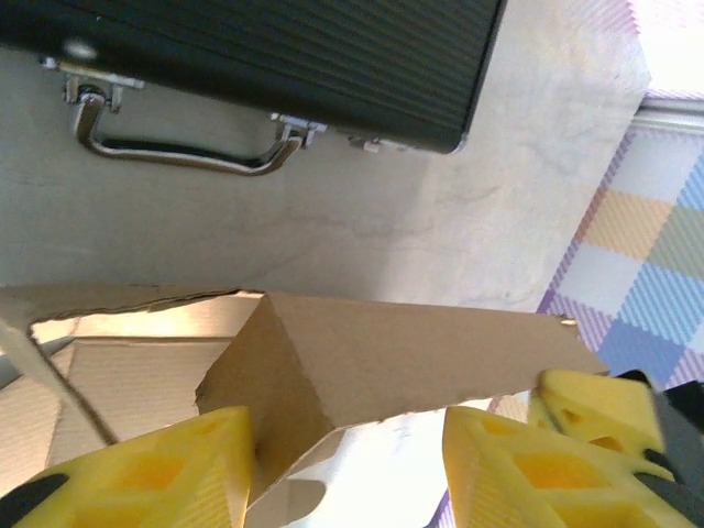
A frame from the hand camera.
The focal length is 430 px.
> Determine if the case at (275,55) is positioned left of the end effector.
yes
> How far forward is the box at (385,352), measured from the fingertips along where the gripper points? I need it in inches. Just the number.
1.3
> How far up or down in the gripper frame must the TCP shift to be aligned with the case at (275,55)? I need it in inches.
up: 2.9
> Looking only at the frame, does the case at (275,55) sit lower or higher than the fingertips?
higher
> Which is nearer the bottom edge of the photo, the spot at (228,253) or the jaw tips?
the jaw tips
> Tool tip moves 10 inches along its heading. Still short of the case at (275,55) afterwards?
no
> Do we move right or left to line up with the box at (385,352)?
right
